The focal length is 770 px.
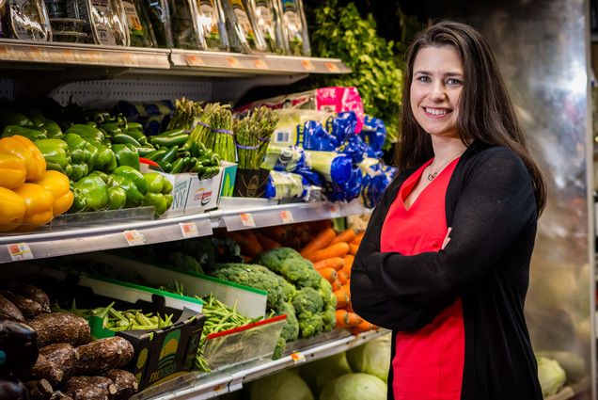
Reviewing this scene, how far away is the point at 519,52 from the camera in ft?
14.4

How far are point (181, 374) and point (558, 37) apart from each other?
2953mm

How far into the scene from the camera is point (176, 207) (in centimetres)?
263

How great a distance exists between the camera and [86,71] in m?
2.78

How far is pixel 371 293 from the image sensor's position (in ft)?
7.32

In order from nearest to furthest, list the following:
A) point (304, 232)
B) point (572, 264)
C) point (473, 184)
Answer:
point (473, 184), point (304, 232), point (572, 264)

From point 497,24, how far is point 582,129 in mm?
773

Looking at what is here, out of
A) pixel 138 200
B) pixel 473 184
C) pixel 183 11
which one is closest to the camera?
pixel 473 184

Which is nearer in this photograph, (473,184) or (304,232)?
(473,184)

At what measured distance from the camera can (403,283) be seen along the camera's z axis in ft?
6.86

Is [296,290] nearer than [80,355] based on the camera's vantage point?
No

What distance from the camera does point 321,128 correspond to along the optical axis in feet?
11.0

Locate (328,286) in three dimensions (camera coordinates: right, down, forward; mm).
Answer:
(126, 368, 3260)

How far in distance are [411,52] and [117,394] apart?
1325 millimetres

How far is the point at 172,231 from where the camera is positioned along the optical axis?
8.36 ft

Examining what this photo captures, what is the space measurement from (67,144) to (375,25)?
2083 millimetres

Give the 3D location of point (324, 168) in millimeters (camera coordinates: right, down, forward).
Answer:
(110, -132, 3273)

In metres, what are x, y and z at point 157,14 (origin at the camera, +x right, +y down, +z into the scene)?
(-0.54, -0.71, 2.94)

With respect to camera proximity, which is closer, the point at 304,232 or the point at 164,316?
the point at 164,316

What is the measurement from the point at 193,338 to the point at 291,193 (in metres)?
0.88

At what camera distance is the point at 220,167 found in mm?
2863

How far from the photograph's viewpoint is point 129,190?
245 cm

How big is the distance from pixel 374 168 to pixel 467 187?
56.1 inches
